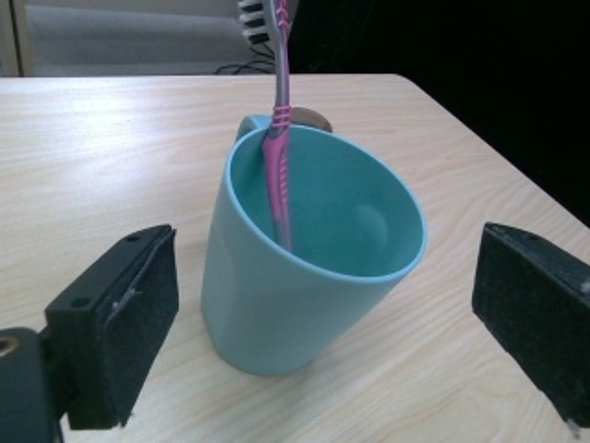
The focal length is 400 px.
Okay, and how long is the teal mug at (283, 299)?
Approximately 119 mm
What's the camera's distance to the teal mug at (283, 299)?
Approximately 147 mm
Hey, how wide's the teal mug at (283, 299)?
Approximately 76 mm
